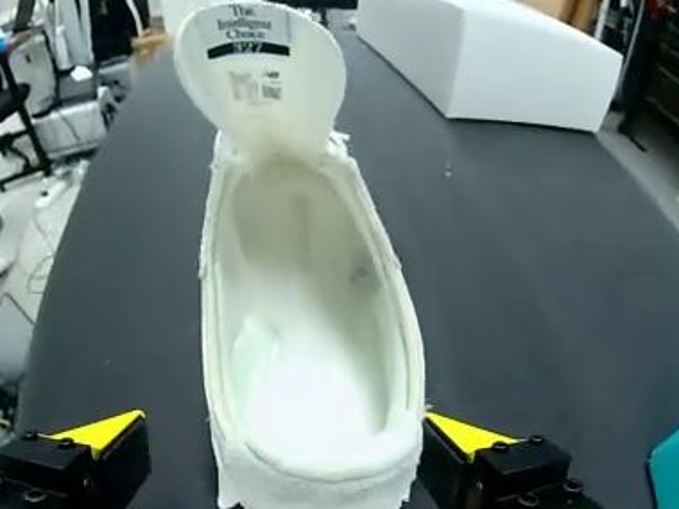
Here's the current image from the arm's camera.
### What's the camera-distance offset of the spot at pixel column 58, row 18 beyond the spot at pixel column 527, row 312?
The camera's distance to the spot at pixel column 58, row 18 is greater than its distance to the spot at pixel column 527, row 312 by 105.2 cm.

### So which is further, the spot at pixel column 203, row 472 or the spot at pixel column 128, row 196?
Ranking the spot at pixel column 203, row 472 and the spot at pixel column 128, row 196 by depth, the farther comes out as the spot at pixel column 128, row 196.

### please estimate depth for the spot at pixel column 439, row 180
The spot at pixel column 439, row 180 has a depth from the camera of 33.7 cm.

